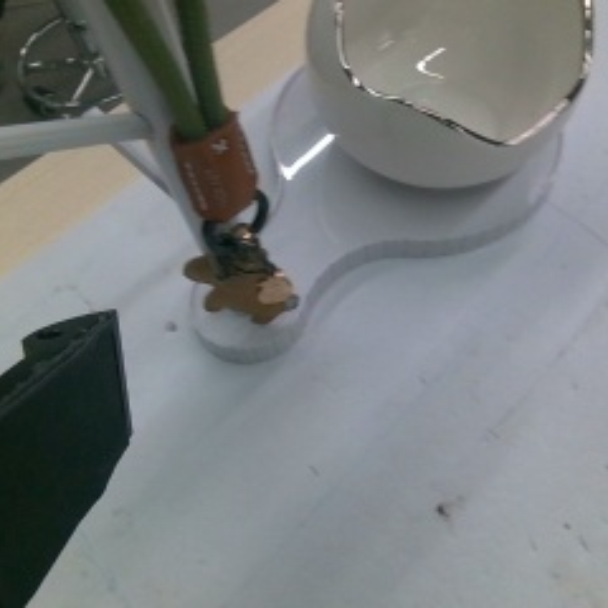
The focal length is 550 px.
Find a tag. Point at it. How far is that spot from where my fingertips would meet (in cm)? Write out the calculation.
Where the fingertips would meet: pixel (381, 340), depth ≈ 11.4 cm
Tag: pixel (216, 171), depth ≈ 16.2 cm
Ahead = object depth - fingertip depth = 16.2 - 11.4 = 4.8 cm
Right of the fingertips ≈ -4.4 cm
Down from the fingertips ≈ -4.7 cm
Straight-line distance = √(ahead² + right² + down²) = √(4.8² + (-4.4)² + (-4.7)²) = 8.0 cm
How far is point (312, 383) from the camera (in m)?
0.26
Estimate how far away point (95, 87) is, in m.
1.18
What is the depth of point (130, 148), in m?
0.20
